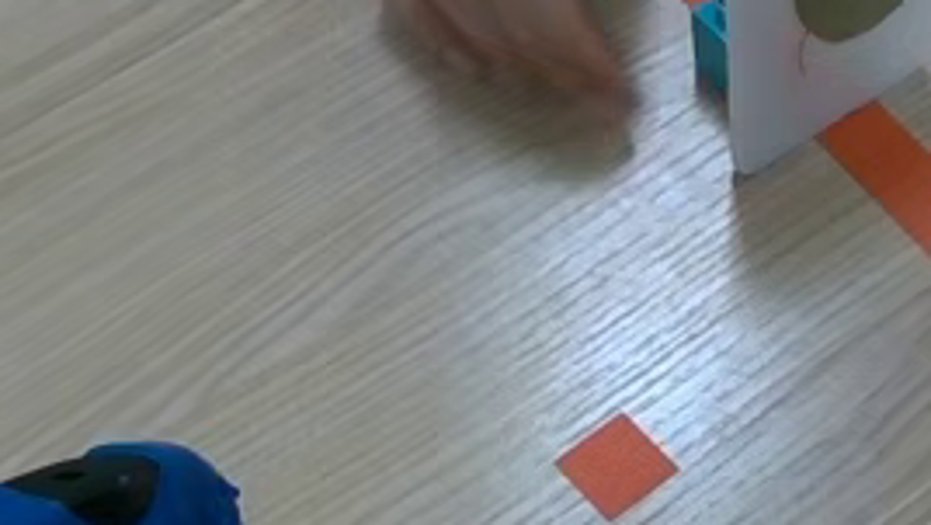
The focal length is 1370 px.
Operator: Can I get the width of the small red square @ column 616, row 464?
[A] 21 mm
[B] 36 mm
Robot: A
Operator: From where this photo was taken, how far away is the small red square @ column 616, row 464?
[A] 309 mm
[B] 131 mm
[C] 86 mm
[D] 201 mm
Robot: A
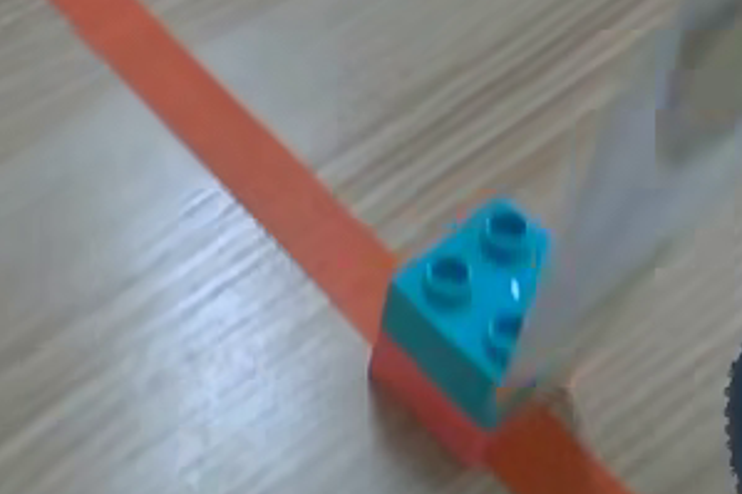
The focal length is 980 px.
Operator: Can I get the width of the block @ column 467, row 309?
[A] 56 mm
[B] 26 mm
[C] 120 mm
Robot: B
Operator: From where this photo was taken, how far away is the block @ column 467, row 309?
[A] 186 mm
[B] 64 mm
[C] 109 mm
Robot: A
